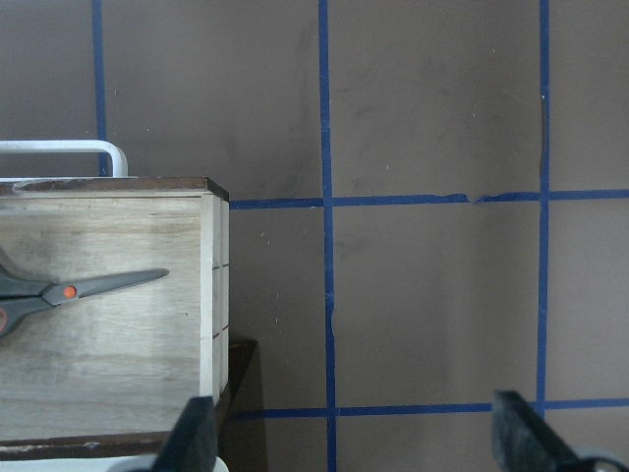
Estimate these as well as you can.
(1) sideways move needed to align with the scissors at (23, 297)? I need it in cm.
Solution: It's 26.1 cm left.
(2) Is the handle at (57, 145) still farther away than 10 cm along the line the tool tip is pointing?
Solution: yes
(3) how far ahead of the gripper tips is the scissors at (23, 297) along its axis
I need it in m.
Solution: Something like 0.220 m.
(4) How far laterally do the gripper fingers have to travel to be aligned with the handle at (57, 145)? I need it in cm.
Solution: Maybe 21.5 cm left.
